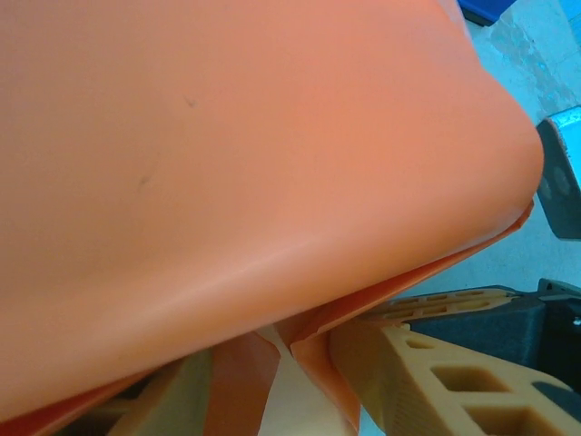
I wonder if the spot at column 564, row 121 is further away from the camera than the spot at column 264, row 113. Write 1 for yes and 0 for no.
1
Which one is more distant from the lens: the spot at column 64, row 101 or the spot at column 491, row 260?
the spot at column 491, row 260
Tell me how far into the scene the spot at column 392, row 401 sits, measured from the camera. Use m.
~0.077 metres
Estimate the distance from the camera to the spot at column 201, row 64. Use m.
~0.062 metres
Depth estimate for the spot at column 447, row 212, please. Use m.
~0.067 metres
